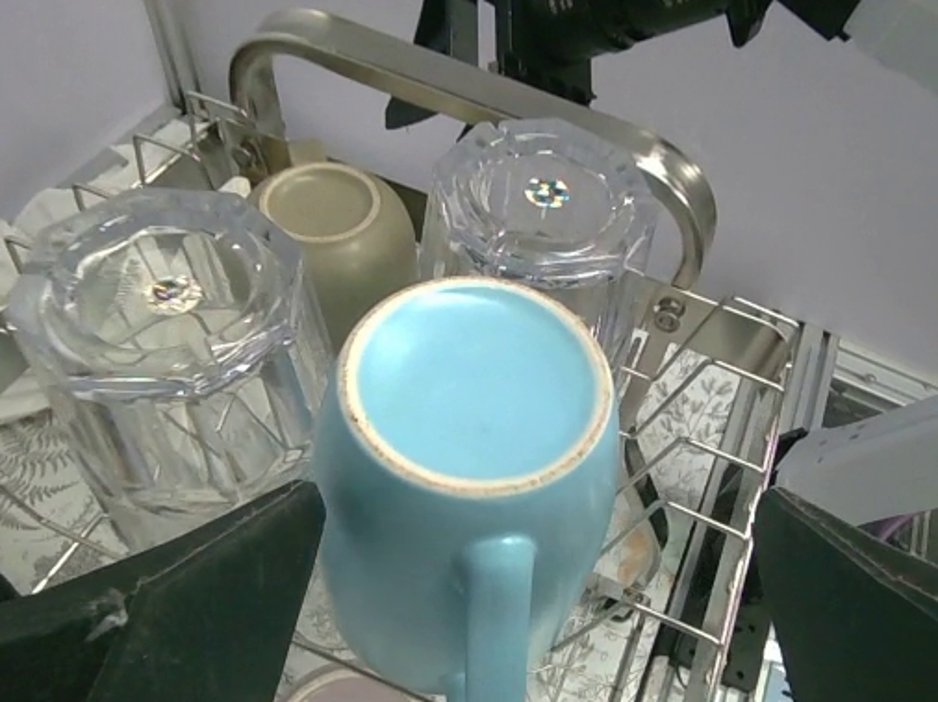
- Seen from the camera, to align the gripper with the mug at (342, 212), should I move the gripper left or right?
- left
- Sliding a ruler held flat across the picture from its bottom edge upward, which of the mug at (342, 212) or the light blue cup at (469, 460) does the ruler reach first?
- the light blue cup
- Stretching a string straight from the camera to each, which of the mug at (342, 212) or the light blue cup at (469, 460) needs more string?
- the mug
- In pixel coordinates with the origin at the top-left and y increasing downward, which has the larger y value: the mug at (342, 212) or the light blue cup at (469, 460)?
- the light blue cup
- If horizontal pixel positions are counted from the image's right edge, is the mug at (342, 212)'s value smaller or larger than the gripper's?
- larger
